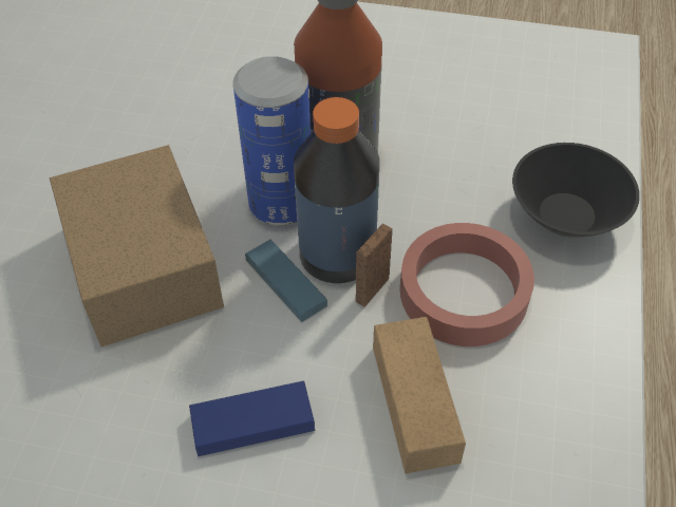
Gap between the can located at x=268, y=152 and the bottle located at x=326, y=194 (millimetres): 12
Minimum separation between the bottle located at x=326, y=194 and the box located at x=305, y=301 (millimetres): 7
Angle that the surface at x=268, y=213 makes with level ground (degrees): 90
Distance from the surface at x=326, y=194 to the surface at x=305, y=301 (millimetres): 95
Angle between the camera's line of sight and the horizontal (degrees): 52
